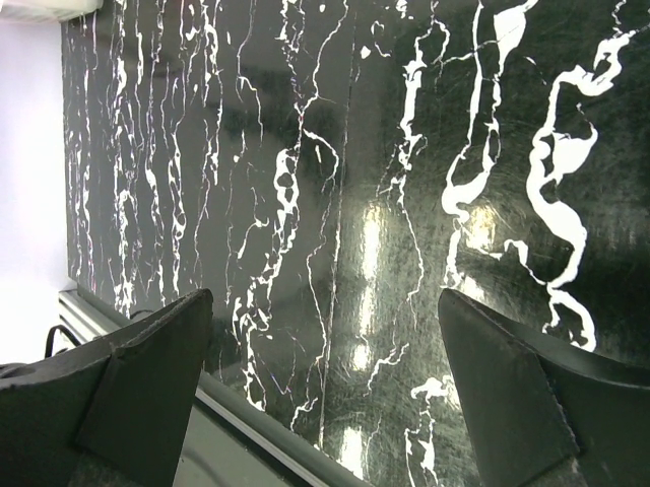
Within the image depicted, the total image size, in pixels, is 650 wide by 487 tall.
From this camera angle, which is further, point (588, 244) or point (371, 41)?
point (371, 41)

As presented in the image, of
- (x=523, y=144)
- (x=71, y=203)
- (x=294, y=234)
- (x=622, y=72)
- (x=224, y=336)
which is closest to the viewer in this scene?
(x=622, y=72)

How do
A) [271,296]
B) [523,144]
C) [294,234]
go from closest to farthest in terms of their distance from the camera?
[523,144]
[294,234]
[271,296]

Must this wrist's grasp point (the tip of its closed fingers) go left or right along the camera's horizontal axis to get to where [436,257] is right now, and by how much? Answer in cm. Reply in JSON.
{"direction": "right", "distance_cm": 5.6}

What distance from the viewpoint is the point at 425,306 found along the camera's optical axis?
0.685 feet

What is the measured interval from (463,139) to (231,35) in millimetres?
218

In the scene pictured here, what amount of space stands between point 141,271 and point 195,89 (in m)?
0.22

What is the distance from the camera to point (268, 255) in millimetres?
294

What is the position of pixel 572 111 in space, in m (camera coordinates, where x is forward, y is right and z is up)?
(0.158, 0.097, 0.055)

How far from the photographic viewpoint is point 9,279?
636mm

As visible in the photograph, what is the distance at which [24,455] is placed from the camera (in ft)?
0.20

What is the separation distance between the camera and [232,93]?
313mm

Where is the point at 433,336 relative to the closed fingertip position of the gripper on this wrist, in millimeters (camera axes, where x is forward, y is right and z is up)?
(58, 56, -27)

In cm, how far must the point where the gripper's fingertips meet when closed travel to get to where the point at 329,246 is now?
10.5

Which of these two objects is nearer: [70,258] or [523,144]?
[523,144]

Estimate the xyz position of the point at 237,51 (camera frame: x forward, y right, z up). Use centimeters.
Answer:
(30.4, -7.1, 15.1)

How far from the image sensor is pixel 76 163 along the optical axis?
0.59 metres

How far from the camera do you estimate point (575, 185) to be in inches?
6.24

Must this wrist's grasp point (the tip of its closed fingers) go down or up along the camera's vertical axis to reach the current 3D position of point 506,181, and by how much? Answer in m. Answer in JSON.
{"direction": "up", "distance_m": 0.049}

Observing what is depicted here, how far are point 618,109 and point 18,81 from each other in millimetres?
761

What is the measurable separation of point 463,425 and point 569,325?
0.07 meters

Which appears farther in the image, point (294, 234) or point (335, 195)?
point (294, 234)

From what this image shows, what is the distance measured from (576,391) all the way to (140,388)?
0.09 meters

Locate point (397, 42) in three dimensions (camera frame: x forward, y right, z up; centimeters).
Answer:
(20.9, 3.6, 10.9)

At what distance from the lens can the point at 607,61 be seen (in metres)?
0.15

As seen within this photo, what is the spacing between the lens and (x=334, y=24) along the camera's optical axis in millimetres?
237

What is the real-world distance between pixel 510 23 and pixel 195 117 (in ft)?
0.88
